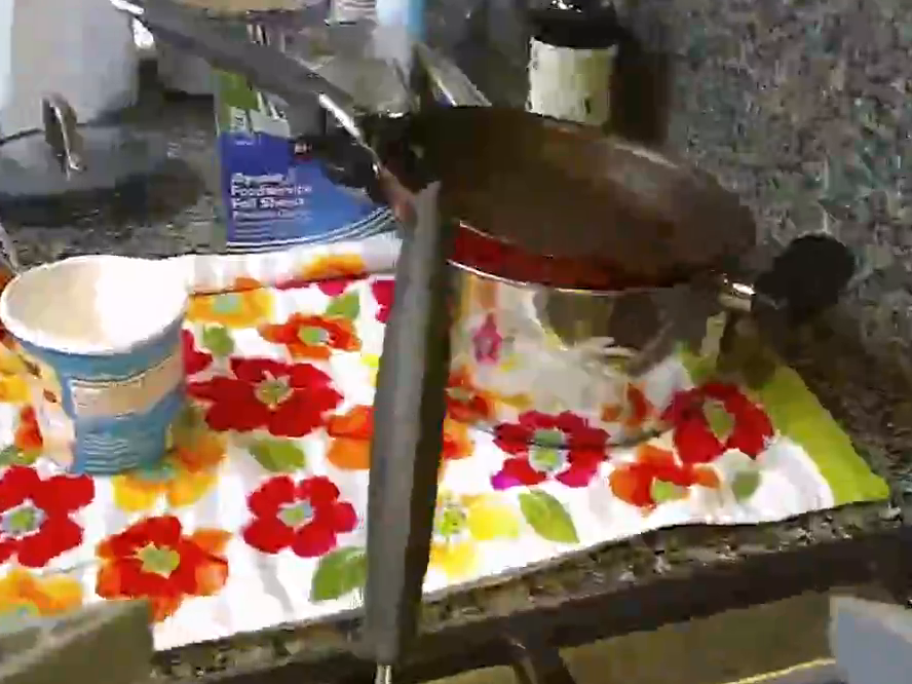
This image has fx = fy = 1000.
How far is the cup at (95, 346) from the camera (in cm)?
51.9
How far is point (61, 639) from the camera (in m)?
0.092
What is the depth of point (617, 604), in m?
0.405
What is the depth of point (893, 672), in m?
0.093
